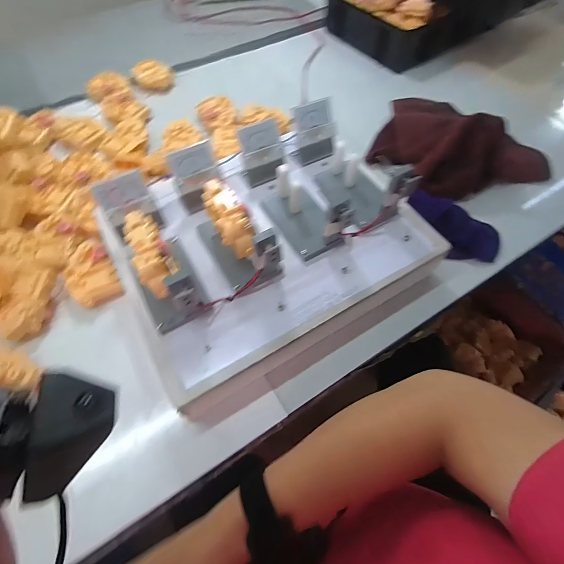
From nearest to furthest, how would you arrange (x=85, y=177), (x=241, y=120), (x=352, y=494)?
(x=352, y=494) < (x=85, y=177) < (x=241, y=120)

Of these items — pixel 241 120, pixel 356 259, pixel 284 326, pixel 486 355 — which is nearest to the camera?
pixel 284 326

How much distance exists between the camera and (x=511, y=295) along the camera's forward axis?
1095 mm

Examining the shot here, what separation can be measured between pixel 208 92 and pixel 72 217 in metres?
0.462

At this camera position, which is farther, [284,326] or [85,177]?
[85,177]

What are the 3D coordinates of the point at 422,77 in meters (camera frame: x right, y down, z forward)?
(0.337, -0.490, 0.760)

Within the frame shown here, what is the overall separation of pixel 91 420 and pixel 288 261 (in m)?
0.305

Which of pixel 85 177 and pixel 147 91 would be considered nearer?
pixel 85 177

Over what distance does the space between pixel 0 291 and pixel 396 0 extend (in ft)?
3.411

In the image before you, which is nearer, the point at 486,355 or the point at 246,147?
the point at 246,147

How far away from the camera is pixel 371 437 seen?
0.252m

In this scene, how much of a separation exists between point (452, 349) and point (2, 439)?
1.132 metres

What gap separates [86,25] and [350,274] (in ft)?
3.314

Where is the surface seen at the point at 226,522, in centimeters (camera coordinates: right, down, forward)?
(-4.1, 17.7, 23.4)

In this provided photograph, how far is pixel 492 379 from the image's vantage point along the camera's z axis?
1024 millimetres

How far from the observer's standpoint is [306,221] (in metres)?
0.431

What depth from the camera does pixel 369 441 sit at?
25.1cm

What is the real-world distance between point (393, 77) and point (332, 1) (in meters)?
0.247

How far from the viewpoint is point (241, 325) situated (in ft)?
1.212

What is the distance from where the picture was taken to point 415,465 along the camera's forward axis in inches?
9.45

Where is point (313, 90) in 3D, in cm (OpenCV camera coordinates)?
(7.1, -43.9, 72.6)

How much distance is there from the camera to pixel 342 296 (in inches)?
15.37

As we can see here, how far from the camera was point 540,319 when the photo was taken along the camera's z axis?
1.069 meters
